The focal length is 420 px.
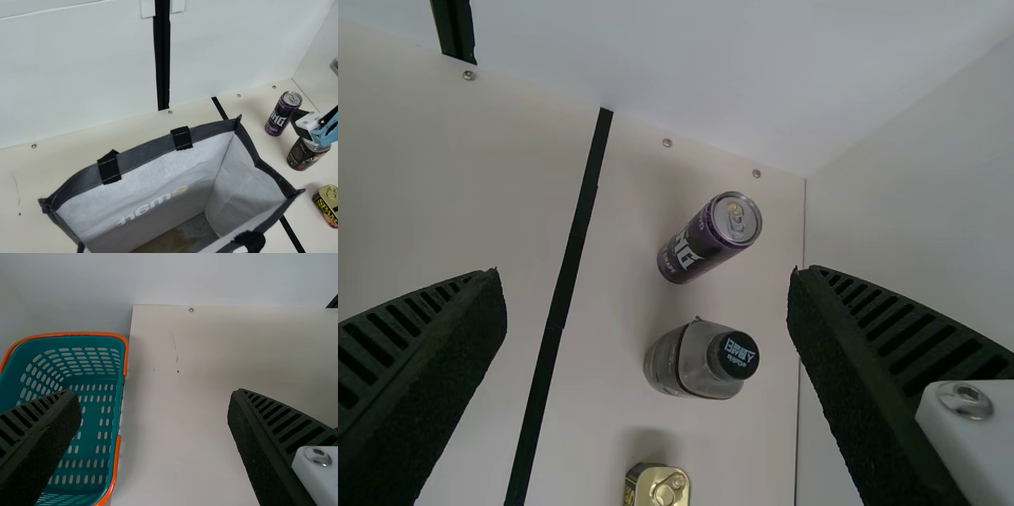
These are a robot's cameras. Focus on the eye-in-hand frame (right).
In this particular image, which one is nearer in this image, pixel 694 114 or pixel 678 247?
pixel 678 247

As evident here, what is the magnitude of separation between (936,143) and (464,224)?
0.505m

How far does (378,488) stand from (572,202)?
449 millimetres

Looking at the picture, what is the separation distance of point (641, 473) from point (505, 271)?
0.247 meters

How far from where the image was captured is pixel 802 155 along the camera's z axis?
23.19 inches

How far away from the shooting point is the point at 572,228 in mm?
484

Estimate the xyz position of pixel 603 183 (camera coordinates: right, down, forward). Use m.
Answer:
(-0.091, -0.085, 0.515)

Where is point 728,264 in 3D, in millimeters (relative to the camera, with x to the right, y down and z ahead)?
(67, 15, 543)

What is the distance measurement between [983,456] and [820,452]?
0.479 meters

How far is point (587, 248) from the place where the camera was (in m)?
0.483

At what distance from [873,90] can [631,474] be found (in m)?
0.490

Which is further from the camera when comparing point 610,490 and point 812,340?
point 610,490

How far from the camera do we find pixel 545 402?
1.372 feet

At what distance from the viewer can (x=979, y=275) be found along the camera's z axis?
1.152ft

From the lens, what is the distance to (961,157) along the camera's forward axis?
1.296 ft

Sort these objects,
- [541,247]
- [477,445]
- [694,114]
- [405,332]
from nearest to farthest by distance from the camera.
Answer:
1. [405,332]
2. [477,445]
3. [541,247]
4. [694,114]

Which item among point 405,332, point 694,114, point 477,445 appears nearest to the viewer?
point 405,332

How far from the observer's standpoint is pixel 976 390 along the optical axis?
0.061 metres

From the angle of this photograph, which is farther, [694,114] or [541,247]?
[694,114]

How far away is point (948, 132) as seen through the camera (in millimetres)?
416

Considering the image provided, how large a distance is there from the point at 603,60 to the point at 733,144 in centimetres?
21.0

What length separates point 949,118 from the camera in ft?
1.378

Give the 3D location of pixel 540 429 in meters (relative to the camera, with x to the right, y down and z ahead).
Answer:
(-0.135, 0.176, 0.409)
